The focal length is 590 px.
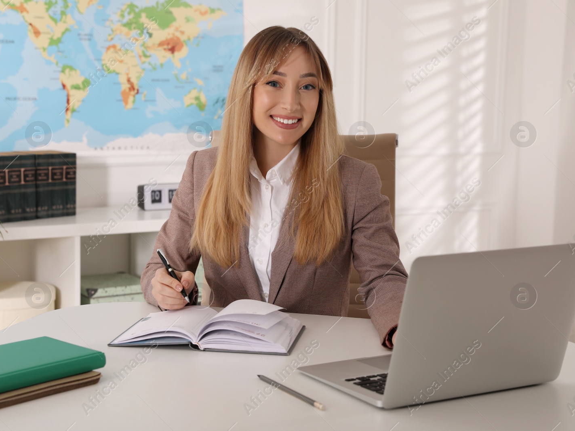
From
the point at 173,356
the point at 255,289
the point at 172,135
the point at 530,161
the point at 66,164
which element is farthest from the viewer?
the point at 530,161

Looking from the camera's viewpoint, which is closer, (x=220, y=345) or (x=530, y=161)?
(x=220, y=345)

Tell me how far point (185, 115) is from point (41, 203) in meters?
0.89

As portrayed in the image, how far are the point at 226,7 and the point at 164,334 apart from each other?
231 cm

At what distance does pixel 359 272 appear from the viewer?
1.51m

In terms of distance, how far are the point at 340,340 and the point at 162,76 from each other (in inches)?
83.0

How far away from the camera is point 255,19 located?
311 cm

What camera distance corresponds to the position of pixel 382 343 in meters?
1.19

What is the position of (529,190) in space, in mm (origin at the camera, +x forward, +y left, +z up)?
(3596, -1472, 152)

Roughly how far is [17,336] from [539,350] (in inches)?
38.8

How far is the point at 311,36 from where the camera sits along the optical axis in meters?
3.29

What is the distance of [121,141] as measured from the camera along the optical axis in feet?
9.52

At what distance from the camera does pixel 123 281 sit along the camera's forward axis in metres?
2.68

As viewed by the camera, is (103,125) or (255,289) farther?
(103,125)

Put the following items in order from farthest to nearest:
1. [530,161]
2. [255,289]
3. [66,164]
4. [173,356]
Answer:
1. [530,161]
2. [66,164]
3. [255,289]
4. [173,356]

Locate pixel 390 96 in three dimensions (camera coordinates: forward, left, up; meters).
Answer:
(3.48, -0.61, 0.70)

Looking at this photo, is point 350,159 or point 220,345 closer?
point 220,345

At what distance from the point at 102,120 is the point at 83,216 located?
0.53m

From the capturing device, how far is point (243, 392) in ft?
3.07

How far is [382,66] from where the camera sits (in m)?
3.44

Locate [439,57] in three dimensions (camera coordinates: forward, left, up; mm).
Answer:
(3586, -925, 957)

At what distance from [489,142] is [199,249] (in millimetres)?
2727

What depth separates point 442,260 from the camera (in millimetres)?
808
